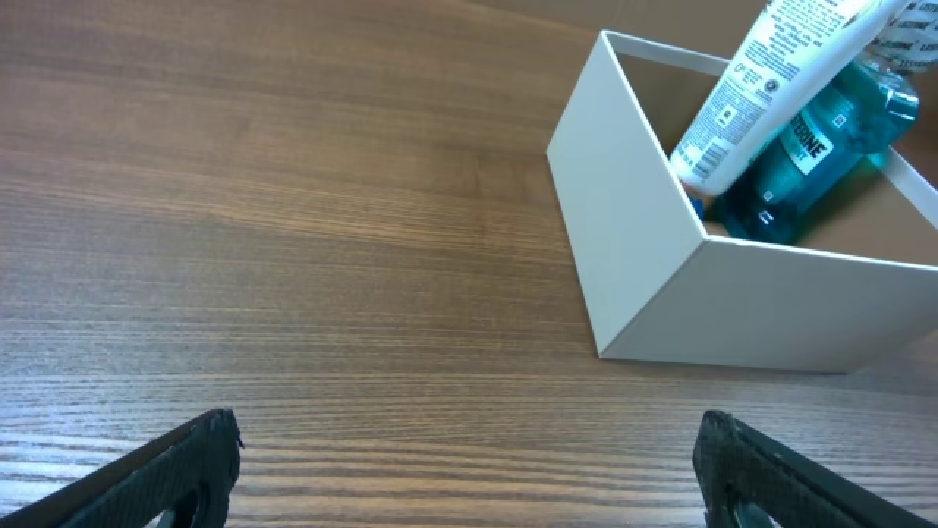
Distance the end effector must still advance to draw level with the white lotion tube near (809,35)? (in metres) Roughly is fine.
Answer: The white lotion tube near (809,35) is 0.23 metres ahead.
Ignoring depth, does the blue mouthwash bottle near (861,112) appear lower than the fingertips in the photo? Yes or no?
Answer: No.
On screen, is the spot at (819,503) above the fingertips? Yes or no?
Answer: No.
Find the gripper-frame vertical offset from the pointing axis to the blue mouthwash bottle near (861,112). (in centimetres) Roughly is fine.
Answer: The gripper's vertical error to the blue mouthwash bottle near (861,112), expressed in its own frame, is 3 centimetres up.
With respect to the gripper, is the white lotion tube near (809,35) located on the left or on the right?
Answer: Looks like right.
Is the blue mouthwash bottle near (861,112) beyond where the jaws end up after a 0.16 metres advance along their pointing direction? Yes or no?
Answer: yes
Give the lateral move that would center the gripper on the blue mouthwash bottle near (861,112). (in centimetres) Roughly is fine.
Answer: Around 23 centimetres to the right.
